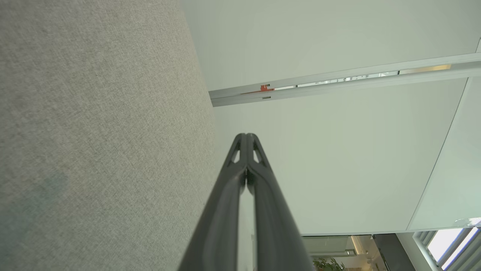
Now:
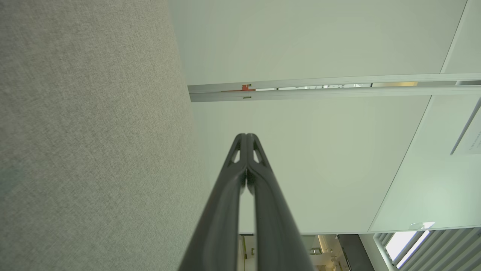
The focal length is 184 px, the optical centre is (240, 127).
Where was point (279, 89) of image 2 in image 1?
[298, 86]
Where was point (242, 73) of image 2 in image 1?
[260, 73]
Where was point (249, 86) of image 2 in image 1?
[268, 86]
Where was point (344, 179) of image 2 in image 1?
[376, 175]
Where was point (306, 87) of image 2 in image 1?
[326, 81]
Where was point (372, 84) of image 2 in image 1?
[400, 71]
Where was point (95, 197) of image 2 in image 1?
[133, 200]
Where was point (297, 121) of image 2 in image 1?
[320, 117]
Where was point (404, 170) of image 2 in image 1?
[444, 161]
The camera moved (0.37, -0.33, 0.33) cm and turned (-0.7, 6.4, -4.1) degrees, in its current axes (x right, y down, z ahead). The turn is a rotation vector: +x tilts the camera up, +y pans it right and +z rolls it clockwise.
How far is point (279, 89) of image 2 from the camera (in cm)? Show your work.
Match in image 1: (298, 86)
Lens distortion: small
Without the rotation = (298, 86) rotated by (0.7, -6.4, 4.1) degrees = (279, 88)
Parallax in y = 88 - 89 = -1 px, too small to triangulate
Estimated depth ≈ 73.5 cm
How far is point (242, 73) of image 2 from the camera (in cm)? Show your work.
Match in image 1: (260, 73)
Lens distortion: small
Without the rotation = (260, 73) rotated by (0.7, -6.4, 4.1) degrees = (243, 72)
Parallax in x = 243 - 242 = 1 px, too small to triangulate
Estimated depth ≈ 70.5 cm
